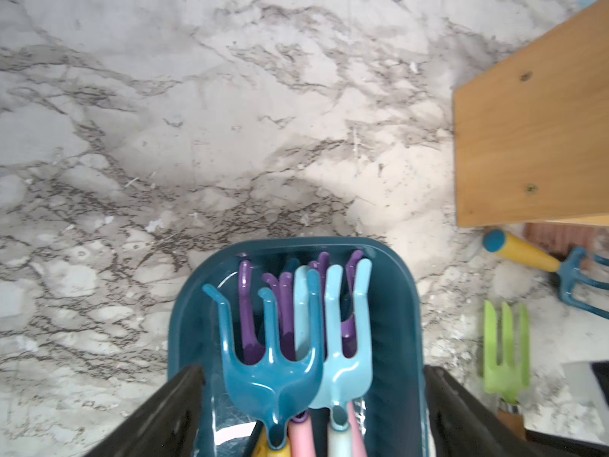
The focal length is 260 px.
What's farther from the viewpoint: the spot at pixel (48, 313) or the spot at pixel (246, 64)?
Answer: The spot at pixel (246, 64)
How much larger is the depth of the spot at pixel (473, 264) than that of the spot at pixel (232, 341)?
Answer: Roughly 11.2 centimetres
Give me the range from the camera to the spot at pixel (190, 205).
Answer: Roughly 20.8 centimetres
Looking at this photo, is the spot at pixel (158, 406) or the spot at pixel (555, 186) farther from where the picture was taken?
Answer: The spot at pixel (555, 186)
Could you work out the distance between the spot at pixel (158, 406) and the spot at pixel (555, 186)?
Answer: Roughly 28.8 centimetres
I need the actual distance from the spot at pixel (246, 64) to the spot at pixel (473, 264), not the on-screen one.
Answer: Roughly 30.0 centimetres
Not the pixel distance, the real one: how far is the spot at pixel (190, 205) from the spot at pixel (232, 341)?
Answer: Roughly 10.5 centimetres
